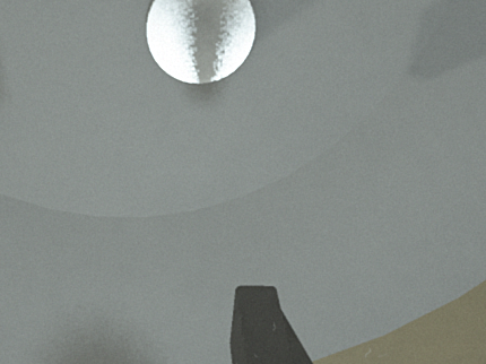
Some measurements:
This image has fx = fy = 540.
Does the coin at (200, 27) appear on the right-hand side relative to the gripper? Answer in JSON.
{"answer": true}
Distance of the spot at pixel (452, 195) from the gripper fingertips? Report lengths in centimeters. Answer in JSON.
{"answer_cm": 8.9}
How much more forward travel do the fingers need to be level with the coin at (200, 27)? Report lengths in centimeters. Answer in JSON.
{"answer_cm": 4.9}
